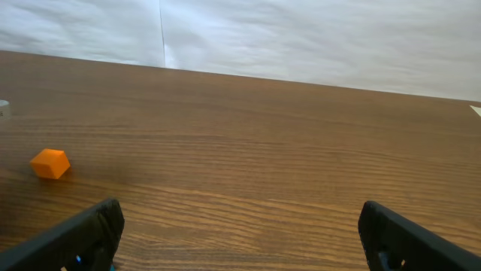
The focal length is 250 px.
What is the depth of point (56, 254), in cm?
6.5
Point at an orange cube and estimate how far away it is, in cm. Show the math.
Pixel: (50, 165)
Edge pixels: (41, 152), (60, 175)
Size in the image = √((60 − 41)² + (175 − 152)²) = 30 px
True size ≈ 3.7 cm
Distance from the camera = focal length × true size / size in the image = 250 × 3.7 / 30 = 30.8 cm
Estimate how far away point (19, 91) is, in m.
0.483
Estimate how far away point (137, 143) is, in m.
0.385
